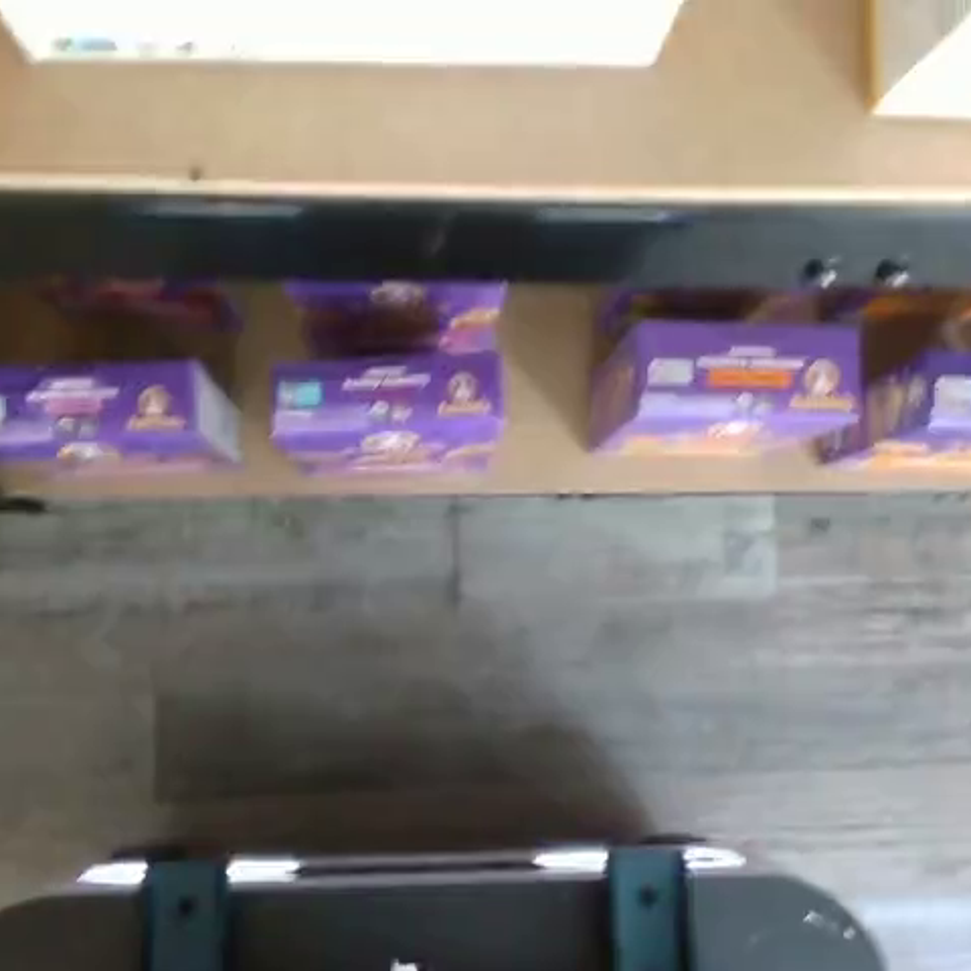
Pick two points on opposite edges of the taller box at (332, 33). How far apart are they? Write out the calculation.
True size ≈ 14.1 cm
Endpoints: (13, 33), (666, 33)
Size in the image = 666 - 13 = 653 px
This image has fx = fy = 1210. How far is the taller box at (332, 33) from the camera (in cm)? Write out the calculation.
Depth = focal length · true size / size in the image = 1210 · 14.1 / 653 = 26.1 cm
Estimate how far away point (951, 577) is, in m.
1.029
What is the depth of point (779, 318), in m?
0.902
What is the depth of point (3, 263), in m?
0.327
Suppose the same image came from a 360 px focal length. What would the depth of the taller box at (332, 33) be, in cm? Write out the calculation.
Depth = focal length · true size / size in the image = 360 · 14.1 / 653 = 7.8 cm
